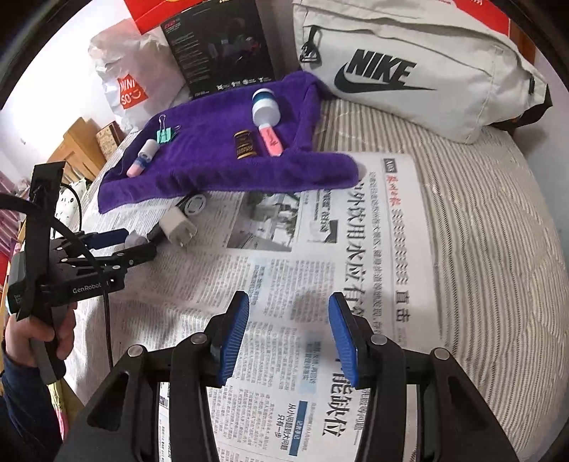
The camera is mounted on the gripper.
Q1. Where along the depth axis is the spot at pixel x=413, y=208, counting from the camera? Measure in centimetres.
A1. 17.1 centimetres.

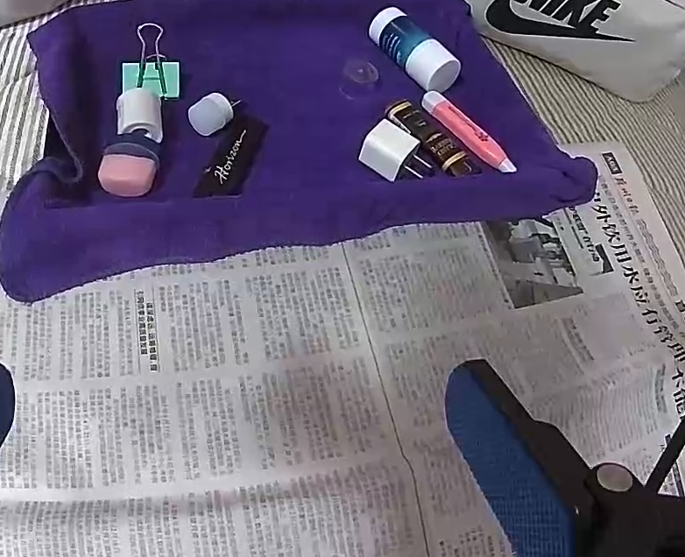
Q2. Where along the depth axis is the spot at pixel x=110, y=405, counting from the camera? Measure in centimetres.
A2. 24.6 centimetres.

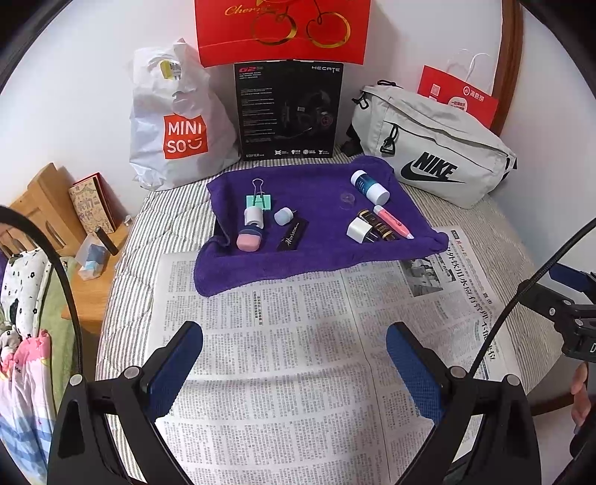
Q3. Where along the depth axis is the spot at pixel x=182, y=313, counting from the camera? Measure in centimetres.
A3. 27.3 centimetres.

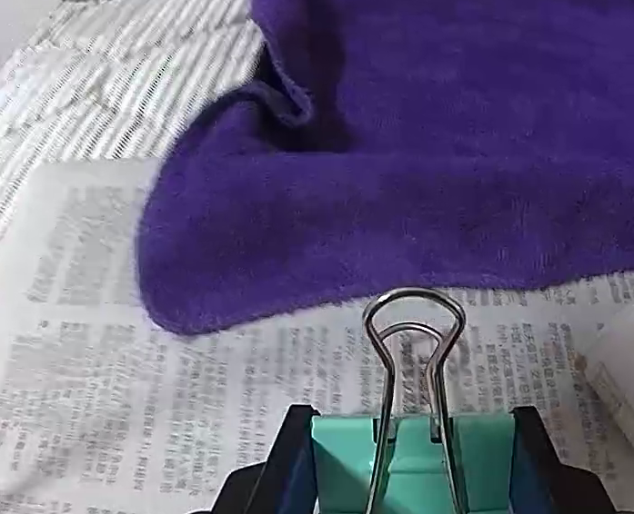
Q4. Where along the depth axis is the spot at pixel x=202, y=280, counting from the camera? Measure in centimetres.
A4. 16.0 centimetres.

